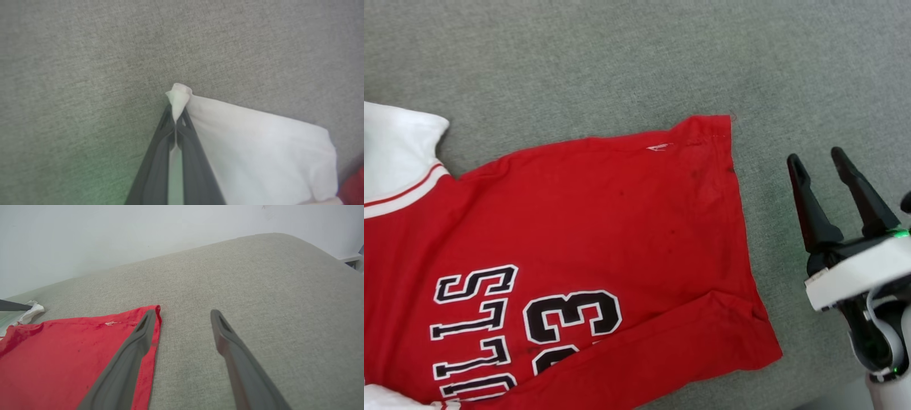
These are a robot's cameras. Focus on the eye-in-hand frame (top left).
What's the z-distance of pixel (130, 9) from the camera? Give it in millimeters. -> 85 millimeters
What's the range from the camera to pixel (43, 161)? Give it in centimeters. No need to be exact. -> 8 centimeters
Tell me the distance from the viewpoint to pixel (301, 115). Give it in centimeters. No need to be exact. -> 10 centimeters
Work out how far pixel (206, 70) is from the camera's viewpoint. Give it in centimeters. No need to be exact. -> 9 centimeters
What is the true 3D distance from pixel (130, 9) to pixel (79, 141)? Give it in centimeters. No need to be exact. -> 9 centimeters
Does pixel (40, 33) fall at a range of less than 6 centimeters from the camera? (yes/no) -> no
